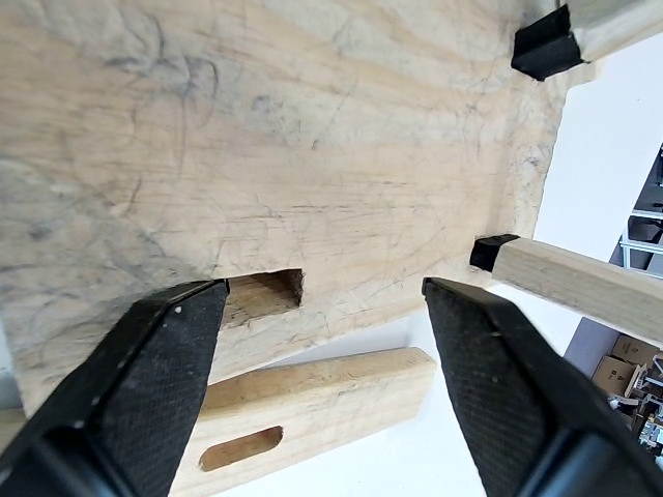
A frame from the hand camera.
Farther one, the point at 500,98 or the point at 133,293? I think the point at 500,98.
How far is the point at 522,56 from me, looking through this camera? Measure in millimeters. Maybe 130 millimeters.
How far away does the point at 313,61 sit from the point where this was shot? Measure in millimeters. About 86 millimeters from the camera.
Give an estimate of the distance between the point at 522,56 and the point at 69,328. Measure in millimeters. About 184 millimeters.
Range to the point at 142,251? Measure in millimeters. About 79 millimeters from the camera.
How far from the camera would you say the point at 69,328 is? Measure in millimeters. I'd estimate 76 millimeters.
